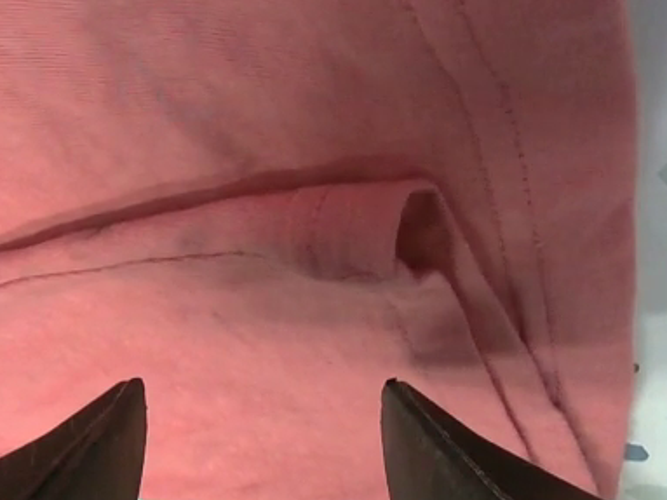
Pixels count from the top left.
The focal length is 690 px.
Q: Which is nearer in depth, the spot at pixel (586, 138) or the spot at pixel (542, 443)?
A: the spot at pixel (586, 138)
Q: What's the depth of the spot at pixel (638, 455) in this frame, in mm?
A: ~177 millimetres
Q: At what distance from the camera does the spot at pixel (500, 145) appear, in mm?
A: ~106 millimetres
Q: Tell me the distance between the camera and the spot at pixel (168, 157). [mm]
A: ~124 millimetres
